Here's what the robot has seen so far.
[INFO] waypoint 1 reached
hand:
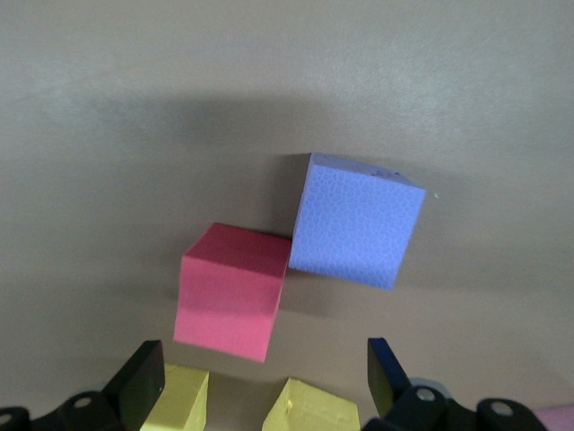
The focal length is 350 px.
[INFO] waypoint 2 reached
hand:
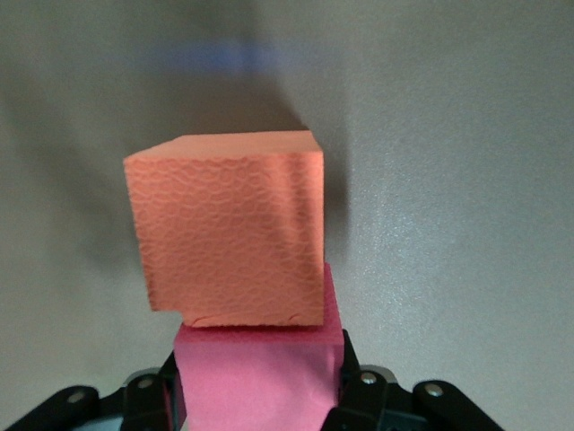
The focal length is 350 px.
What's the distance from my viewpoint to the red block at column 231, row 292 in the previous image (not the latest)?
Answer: roughly 20.1 cm
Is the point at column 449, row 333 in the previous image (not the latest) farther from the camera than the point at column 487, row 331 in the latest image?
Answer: yep
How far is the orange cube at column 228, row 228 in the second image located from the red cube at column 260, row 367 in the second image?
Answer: roughly 5.0 cm
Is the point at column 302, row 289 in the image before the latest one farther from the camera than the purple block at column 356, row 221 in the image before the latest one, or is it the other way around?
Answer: the point at column 302, row 289 in the image before the latest one
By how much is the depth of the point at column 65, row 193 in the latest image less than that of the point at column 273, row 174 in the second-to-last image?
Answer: 7.0 cm
